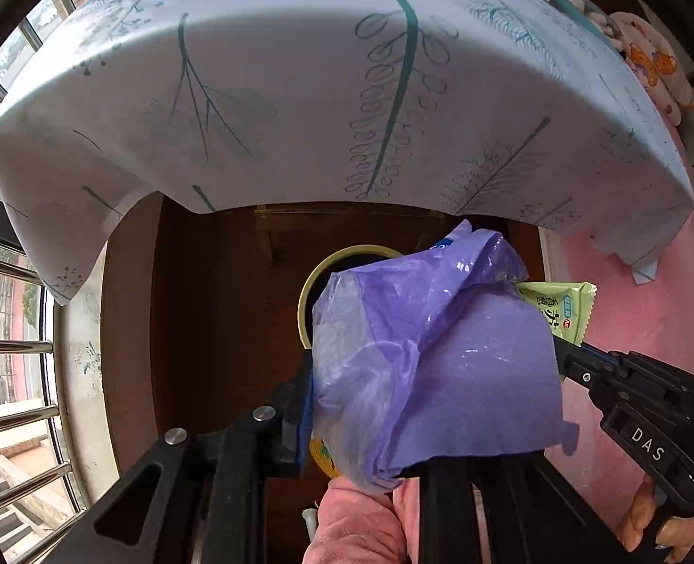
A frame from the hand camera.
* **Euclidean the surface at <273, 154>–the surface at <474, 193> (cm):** 15
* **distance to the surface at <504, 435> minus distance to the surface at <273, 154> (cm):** -10
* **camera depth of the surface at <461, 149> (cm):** 15
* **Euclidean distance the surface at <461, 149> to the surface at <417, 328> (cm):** 13
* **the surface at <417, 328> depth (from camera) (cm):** 8
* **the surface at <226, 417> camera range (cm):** 64
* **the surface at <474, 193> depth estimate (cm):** 21
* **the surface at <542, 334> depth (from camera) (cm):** 8
